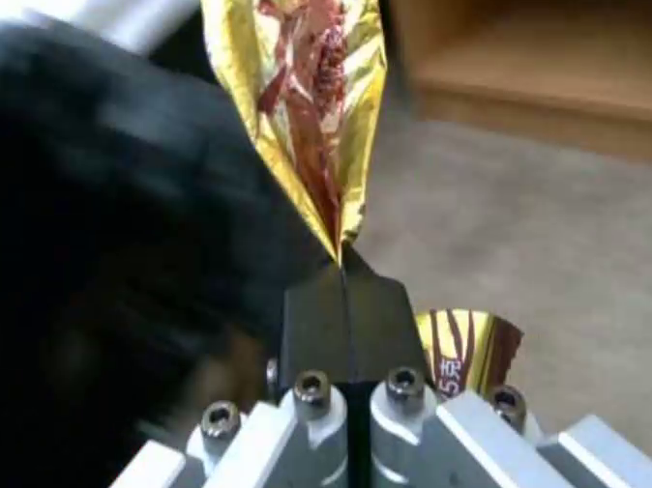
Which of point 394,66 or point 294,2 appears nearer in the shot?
point 294,2

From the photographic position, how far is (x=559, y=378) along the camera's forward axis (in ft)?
1.49

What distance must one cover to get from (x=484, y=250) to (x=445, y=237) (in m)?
0.05

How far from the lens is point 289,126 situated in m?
0.13

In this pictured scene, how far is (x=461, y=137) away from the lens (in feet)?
2.40

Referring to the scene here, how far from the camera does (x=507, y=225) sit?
59.3cm

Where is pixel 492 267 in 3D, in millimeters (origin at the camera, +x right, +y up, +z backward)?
(191, -20, -560)

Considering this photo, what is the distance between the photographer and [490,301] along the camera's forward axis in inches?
21.08

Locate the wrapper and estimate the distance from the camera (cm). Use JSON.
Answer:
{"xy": [302, 58], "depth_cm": 12.7}

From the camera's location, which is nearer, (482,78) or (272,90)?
(272,90)

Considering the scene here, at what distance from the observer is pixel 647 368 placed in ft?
1.42

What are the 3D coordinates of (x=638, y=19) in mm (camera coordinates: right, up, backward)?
(408, 221, -632)

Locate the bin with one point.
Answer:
(12, 310)

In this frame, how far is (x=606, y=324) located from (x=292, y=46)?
451 mm

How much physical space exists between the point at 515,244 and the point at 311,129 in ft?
1.63

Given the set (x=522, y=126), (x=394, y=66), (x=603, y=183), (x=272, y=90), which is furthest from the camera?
(x=394, y=66)

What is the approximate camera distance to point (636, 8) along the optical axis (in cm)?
65.2

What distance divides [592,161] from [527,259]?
0.488ft

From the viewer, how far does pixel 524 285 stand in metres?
0.53
